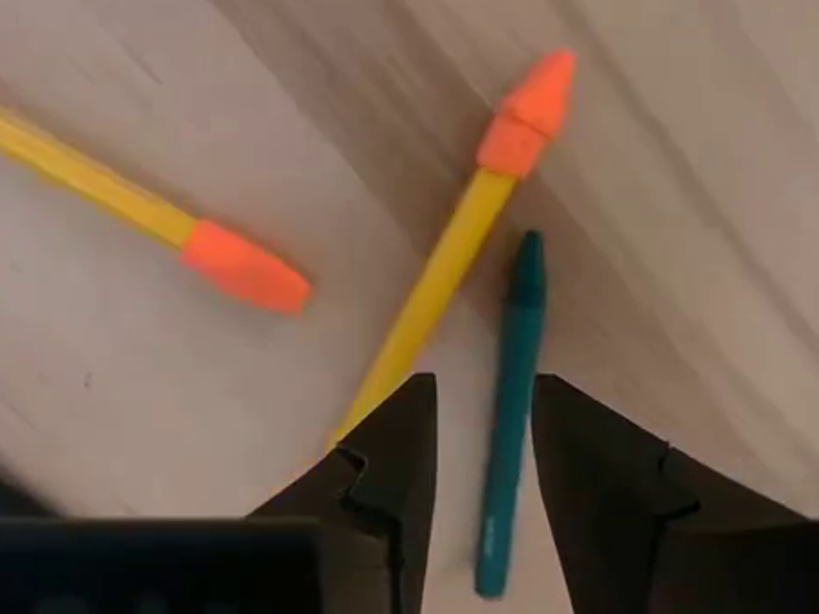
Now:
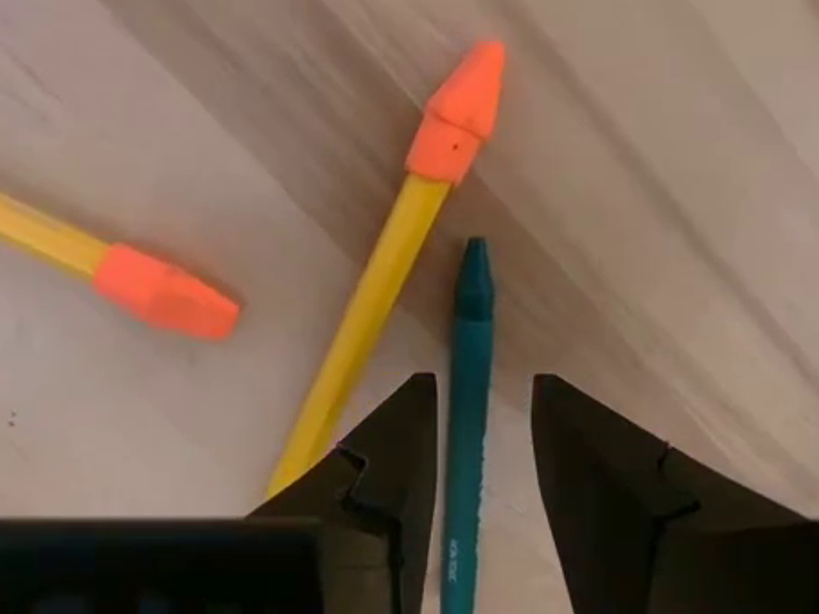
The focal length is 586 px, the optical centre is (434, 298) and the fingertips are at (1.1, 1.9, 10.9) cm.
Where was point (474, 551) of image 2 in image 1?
[510, 527]
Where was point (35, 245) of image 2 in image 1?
[132, 216]
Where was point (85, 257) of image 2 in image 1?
[176, 230]
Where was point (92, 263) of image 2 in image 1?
[181, 236]
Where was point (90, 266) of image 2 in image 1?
[180, 239]
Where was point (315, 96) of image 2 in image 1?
[396, 94]
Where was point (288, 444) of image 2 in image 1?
[346, 415]
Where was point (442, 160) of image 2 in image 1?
[511, 156]
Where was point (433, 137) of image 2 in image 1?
[504, 134]
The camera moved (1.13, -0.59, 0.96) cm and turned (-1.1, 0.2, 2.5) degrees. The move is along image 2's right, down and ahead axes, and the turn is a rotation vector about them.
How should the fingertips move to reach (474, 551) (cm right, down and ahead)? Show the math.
Same point in image 1: (510, 527)
Lens distortion: small
With the camera's turn undone = (510, 527) rotated by (1.1, -0.2, -2.5) degrees = (517, 511)
Shift in x = 517 - 474 = 43 px
Pixels from centre = 517 - 434 = 83 px
Depth = (focal length * move right - pixels from centre * move ahead) / shift = (586 * 1.13 - 83 * 0.96) / 43 = (662.18 - 79.68) / 43 = 582.5 / 43 = 13.5 cm
Right of the camera = (x - centre x) * depth / focal length = (474 - 434) * 13.5 / 586 = 0.9 cm
Down from the camera = (y - centre y) * depth / focal length = (551 - 298) * 13.5 / 586 = 5.8 cm
Offset = (right, down, depth) - fingertips = (0.9, 5.8, 13.5) - (1.1, 1.9, 10.9) = (-0.2, 3.9, 2.6) cm
Would the fingertips close on that exact spot? no
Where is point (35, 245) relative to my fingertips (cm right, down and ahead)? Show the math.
Same point in image 1: (132, 216)
Lens distortion: small
With the camera's turn undone = (132, 216) rotated by (1.1, -0.2, -2.5) degrees = (125, 218)
Shift in x = 125 - 35 = 90 px
Pixels from centre = 125 - 434 = -309 px
Depth = (focal length * move right - pixels from centre * move ahead) / shift = (586 * 1.13 - (-309) * 0.96) / 90 = (662.18 - (-296.64)) / 90 = 958.82 / 90 = 10.7 cm
Right of the camera = (x - centre x) * depth / focal length = (35 - 434) * 10.7 / 586 = -7.3 cm
Down from the camera = (y - centre y) * depth / focal length = (245 - 298) * 10.7 / 586 = -1.0 cm
Offset = (right, down, depth) - fingertips = (-7.3, -1.0, 10.7) - (1.1, 1.9, 10.9) = (-8.4, -2.9, -0.2) cm
Would the fingertips close on that exact spot? no
